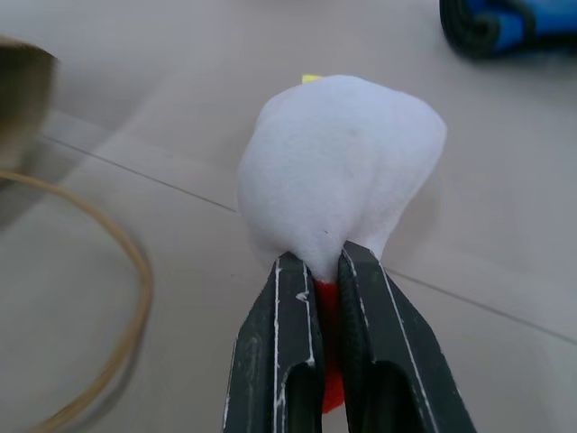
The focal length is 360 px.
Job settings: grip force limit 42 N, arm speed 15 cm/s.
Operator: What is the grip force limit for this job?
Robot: 42 N
Operator: In this picture, how far from the camera is the spot at pixel x=16, y=200 in mm?
Robot: 171
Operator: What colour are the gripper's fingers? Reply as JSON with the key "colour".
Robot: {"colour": "black"}
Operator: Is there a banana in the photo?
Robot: No, there is no banana in the photo.
Operator: The spot at pixel x=337, y=176 to the spot at pixel x=16, y=200, how far in mm?
Robot: 163
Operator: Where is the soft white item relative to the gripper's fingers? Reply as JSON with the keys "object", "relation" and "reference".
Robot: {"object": "soft white item", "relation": "between the tips of", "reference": "gripper fingers"}
Operator: How far would I have to move to get from the spot at pixel x=87, y=262 to the spot at pixel x=110, y=194 in a straight line in mm?
Robot: 41
